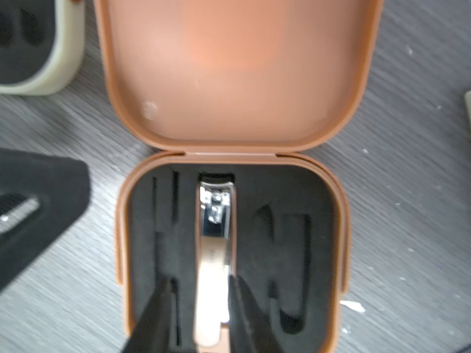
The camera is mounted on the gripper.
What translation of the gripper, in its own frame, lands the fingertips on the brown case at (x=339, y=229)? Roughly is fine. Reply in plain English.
6 centimetres right, 1 centimetre up and 2 centimetres forward from the fingertips.
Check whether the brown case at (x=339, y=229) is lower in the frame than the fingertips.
No.
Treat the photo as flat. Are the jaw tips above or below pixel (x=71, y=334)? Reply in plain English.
In the photo, the jaw tips are above pixel (x=71, y=334).
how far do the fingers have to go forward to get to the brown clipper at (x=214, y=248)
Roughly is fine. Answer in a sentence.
It's 2 centimetres.
